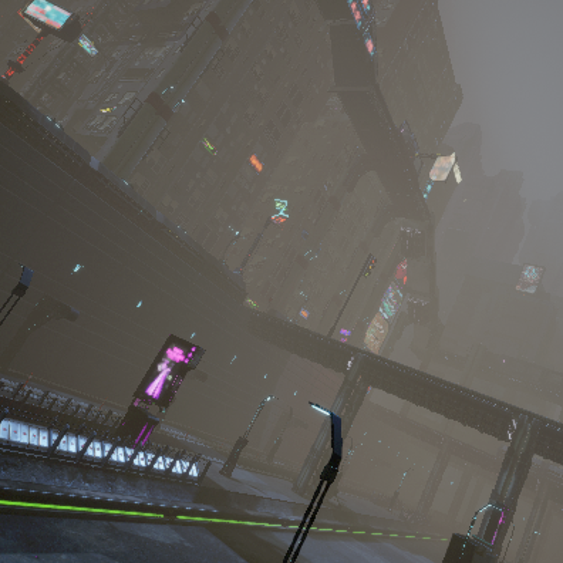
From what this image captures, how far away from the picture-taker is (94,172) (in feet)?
105

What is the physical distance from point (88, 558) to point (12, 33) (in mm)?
74734

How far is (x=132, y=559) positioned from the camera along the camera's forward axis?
15.3m

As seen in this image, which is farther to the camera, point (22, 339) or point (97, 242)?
point (97, 242)

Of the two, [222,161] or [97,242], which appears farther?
[222,161]

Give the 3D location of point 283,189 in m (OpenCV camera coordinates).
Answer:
(0.76, -13.45, 68.45)

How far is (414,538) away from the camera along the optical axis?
4785 centimetres

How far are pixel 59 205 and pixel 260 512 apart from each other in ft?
72.7

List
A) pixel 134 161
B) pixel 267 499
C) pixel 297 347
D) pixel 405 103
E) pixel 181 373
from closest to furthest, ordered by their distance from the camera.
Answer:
pixel 181 373, pixel 267 499, pixel 134 161, pixel 297 347, pixel 405 103

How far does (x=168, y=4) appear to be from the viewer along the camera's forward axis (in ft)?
157

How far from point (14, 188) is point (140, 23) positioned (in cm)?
3299

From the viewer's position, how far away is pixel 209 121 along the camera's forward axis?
48.7 metres

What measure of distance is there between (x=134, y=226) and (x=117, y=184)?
9.96ft

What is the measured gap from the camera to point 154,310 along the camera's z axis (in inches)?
1466

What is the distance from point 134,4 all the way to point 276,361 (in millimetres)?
44591

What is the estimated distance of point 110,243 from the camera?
3325cm

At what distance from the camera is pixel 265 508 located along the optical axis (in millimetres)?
27841

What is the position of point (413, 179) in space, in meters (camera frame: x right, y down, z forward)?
(17.75, -13.49, 59.36)

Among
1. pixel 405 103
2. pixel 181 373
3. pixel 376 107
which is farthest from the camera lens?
pixel 405 103

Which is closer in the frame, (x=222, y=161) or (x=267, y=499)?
(x=267, y=499)

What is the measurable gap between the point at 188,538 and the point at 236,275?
89.5 feet

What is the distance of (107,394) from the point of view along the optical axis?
35912mm

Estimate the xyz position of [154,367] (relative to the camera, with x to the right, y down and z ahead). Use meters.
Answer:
(-6.14, 4.32, 23.51)
